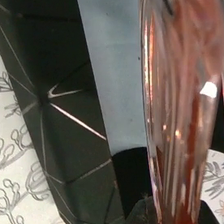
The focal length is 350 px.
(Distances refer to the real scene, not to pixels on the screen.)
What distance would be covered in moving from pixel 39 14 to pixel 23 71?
20mm

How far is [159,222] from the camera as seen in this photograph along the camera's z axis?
8.6 centimetres

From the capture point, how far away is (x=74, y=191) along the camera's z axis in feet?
0.455

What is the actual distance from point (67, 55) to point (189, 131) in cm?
5.4

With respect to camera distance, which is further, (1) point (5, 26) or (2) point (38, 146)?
(2) point (38, 146)

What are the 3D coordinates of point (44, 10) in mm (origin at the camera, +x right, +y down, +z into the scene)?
(-19, -29, 103)

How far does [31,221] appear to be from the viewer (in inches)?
6.75

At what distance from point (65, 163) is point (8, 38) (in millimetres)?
48

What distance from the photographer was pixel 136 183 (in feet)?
0.594

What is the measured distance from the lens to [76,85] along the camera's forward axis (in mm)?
117

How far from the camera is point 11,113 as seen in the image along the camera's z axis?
0.144m

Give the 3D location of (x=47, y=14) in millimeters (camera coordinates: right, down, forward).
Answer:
(-18, -28, 104)

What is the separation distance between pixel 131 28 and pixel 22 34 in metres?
0.062

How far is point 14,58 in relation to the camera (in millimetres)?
116

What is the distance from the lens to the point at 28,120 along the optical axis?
0.137m

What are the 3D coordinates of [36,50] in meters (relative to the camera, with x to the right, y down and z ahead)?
(-0.022, -0.018, 0.109)

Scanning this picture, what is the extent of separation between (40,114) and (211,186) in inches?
6.65

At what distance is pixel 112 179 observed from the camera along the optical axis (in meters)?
0.140

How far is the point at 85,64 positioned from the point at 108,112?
0.189ft
